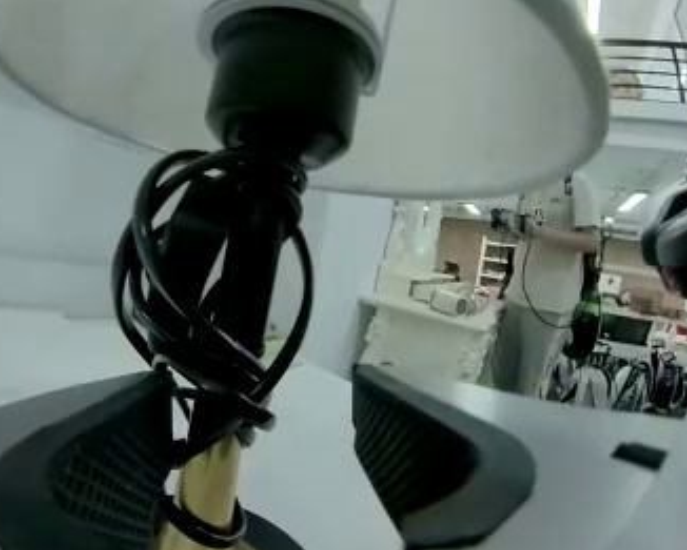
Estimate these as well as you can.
Along the camera's viewing axis, the point at 371,203 is 1.13 m out.
Measured from the camera, the point at 403,336 is 1.18 m away.
Comparing how far the point at 359,336 and the point at 108,262 are from the camera, the farther is the point at 359,336.
The depth of the point at 403,264 is 1.41 m.
